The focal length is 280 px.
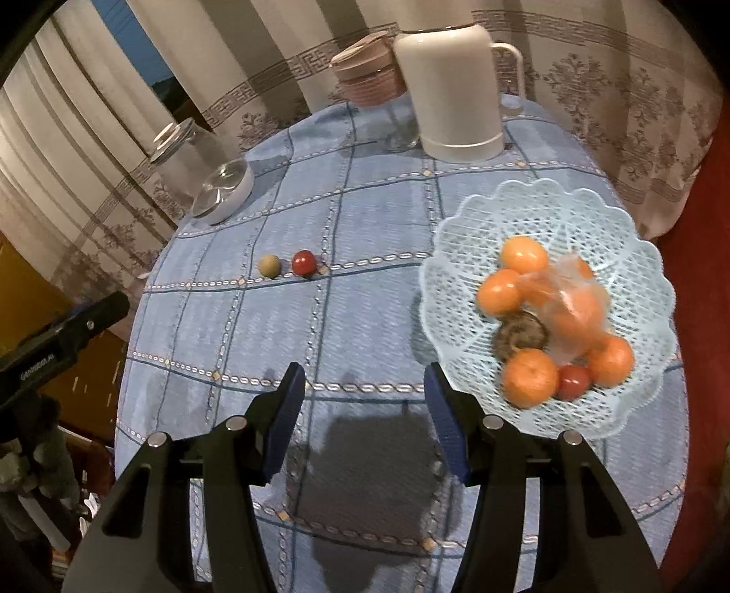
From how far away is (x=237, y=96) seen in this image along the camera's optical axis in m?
0.439

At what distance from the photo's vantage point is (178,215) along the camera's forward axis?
615mm

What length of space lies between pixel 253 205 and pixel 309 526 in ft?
1.542

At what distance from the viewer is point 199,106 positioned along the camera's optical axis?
0.403 m

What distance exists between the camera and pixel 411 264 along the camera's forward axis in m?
0.273

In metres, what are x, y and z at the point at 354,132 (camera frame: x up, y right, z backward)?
(0.293, -0.014, -0.434)

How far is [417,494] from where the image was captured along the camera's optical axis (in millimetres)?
173

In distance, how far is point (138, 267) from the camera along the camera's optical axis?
93.1 cm

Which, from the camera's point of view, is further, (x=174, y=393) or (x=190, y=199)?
(x=190, y=199)

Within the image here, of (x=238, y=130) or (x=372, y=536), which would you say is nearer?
(x=372, y=536)

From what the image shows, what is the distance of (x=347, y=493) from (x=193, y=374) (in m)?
0.249

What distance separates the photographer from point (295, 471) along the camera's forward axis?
0.695 feet

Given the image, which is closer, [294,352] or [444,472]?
[444,472]

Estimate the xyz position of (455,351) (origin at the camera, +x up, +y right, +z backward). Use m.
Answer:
(-0.038, 0.066, -0.190)

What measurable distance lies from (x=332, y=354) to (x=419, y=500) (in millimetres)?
153

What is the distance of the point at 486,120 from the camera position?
0.270 metres

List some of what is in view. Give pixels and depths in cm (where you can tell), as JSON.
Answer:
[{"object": "white thermos jug", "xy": [450, 86], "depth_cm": 23.7}, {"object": "pale blue lattice fruit basket", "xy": [524, 214], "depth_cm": 22.2}, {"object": "crinkled clear plastic bag", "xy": [576, 310]}]

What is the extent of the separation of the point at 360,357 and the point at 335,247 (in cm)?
13.7
